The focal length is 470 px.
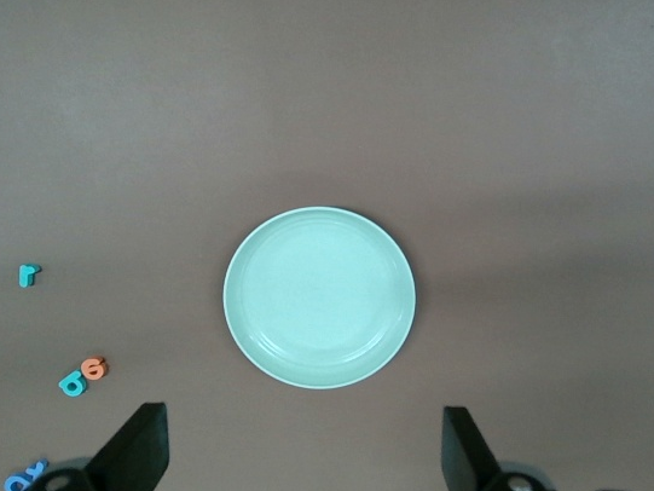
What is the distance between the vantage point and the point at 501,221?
482 millimetres

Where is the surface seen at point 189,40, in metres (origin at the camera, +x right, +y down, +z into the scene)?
(-0.133, -0.198, 0.455)

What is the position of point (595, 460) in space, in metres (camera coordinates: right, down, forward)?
(0.319, 0.255, 0.541)

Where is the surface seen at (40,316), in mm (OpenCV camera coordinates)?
(-320, 79, 528)

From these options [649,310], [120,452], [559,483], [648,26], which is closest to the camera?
[120,452]

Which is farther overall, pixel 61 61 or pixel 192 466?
pixel 192 466

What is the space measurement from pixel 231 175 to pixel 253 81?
9.6 cm

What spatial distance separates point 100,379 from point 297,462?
0.820ft

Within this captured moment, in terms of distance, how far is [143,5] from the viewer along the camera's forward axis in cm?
44.9

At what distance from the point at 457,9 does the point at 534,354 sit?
371mm

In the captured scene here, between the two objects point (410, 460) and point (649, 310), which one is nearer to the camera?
point (649, 310)

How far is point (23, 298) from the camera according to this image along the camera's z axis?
1.718 ft

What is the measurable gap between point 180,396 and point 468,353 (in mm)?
333

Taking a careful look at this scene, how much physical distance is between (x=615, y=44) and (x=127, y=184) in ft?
1.655

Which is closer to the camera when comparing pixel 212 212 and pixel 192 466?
pixel 212 212

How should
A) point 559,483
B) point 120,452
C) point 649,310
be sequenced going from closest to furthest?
1. point 120,452
2. point 649,310
3. point 559,483

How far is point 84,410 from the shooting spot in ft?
1.816

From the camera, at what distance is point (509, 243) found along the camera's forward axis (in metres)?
0.487

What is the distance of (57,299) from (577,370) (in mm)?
586

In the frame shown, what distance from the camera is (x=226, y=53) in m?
0.456

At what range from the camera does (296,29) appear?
0.448 meters

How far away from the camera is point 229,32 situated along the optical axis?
451mm

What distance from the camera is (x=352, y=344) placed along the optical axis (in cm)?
51.6
